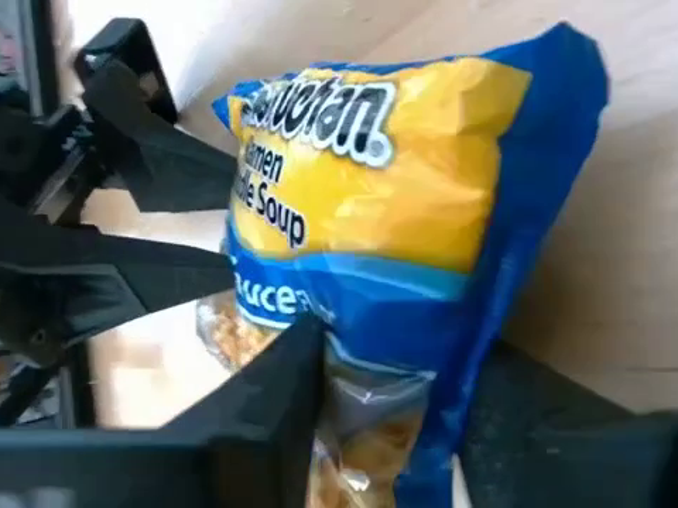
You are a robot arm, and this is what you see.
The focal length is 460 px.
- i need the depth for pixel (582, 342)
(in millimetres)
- About 103 mm
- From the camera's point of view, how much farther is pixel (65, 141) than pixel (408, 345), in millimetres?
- About 96 mm
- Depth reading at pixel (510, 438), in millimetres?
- About 69 mm
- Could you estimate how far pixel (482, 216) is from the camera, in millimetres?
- About 72 mm
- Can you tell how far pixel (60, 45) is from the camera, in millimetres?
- About 386 mm
